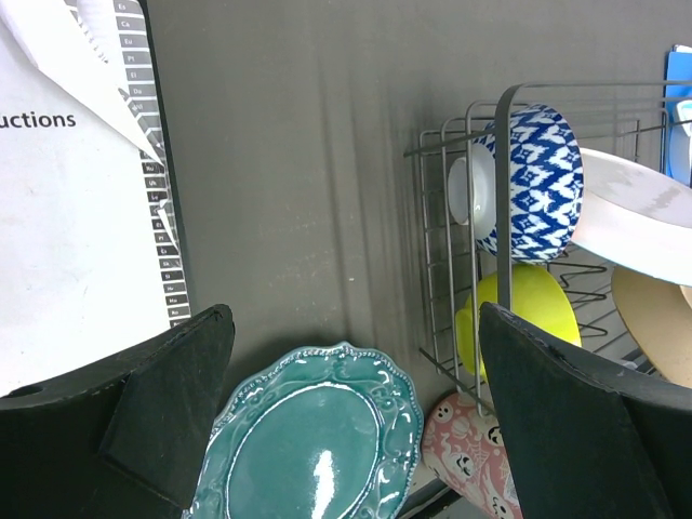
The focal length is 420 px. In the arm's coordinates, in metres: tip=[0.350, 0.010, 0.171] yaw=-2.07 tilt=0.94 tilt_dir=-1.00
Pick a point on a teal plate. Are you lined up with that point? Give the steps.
Teal plate: at (316, 437)
Where the gripper would land if it went straight down: (228, 273)
Offset right in the image ≈ 0.064 m
Offset up in the image ≈ -0.132 m
Image right, in the arm's axes = (cos(yaw), sin(yaw)) = (cos(-2.07), sin(-2.07)) = (-0.479, -0.878)
Image up, in the arm's axes = (-sin(yaw), cos(yaw)) = (0.878, -0.479)
Move = offset right · image right + offset up · image up = 0.064 · (-0.479, -0.878) + (-0.132) · (0.878, -0.479) = (-0.147, 0.007) m
Goal = tip + move = (0.350, 0.010) + (-0.147, 0.007) = (0.203, 0.017) m
Distance to move = √((-0.147)² + 0.007²) = 0.147 m
Lined up (within 0.02 m)? 0.147 ≥ 0.02, so no
